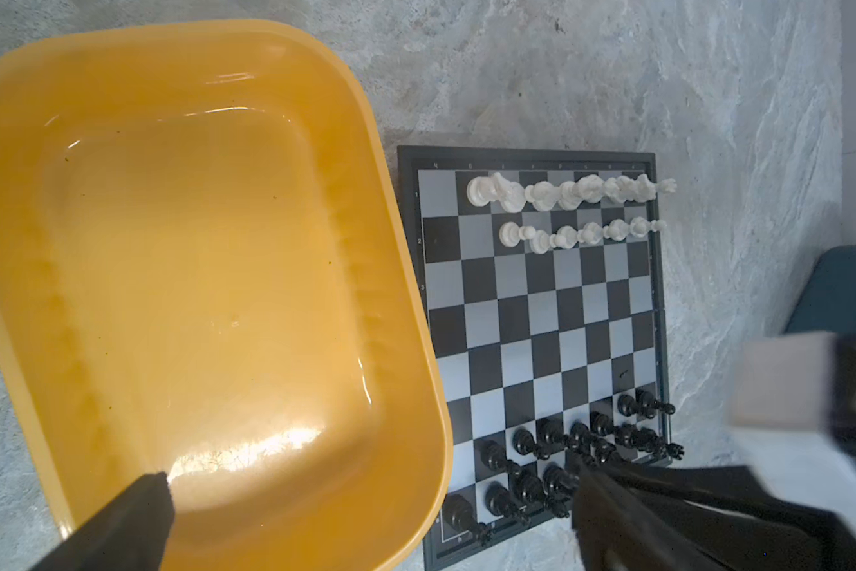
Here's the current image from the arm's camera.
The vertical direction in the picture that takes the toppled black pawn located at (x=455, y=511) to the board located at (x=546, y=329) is up.
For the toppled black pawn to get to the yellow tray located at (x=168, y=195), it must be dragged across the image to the left.
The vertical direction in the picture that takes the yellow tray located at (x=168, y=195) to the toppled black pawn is down.
